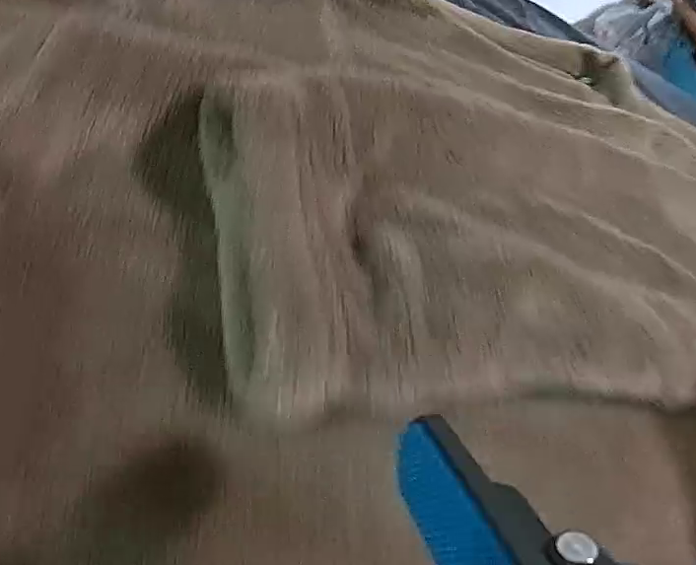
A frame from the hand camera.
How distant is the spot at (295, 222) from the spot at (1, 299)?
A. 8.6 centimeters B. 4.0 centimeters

A

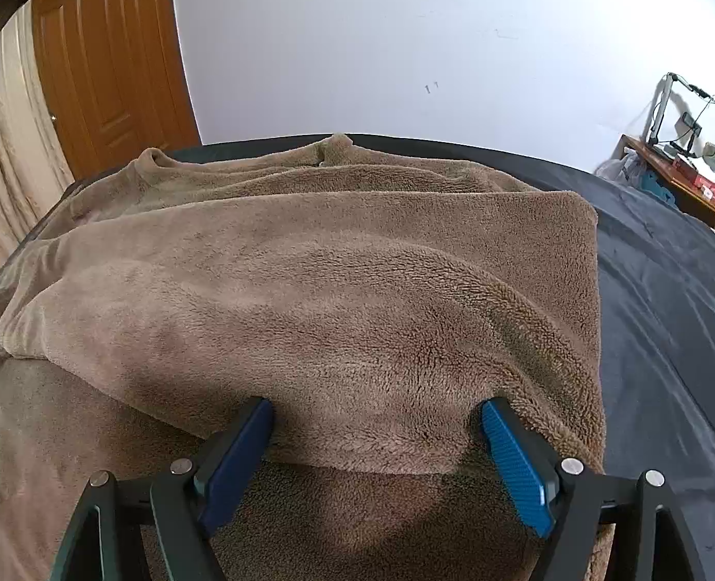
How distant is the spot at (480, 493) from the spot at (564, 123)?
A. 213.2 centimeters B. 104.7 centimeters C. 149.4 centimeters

C

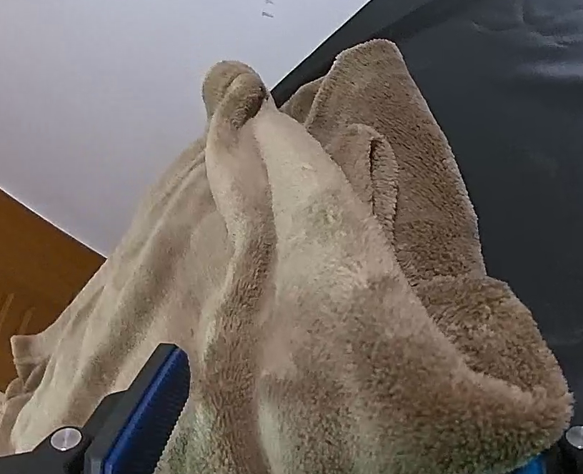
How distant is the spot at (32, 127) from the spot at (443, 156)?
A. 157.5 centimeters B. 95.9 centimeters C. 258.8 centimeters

A

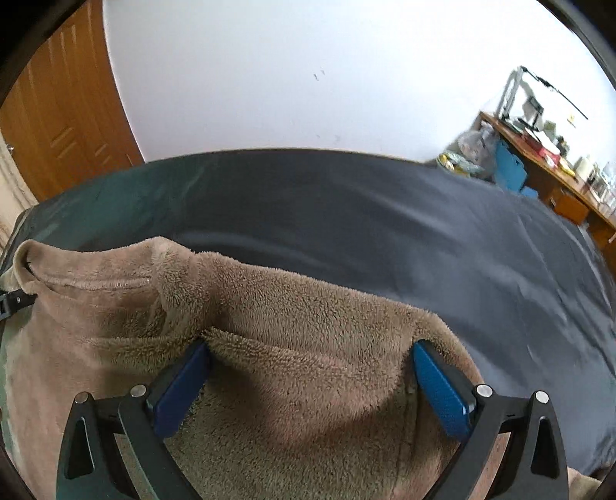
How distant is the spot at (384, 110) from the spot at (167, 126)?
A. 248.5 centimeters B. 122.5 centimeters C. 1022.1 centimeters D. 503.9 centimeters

B

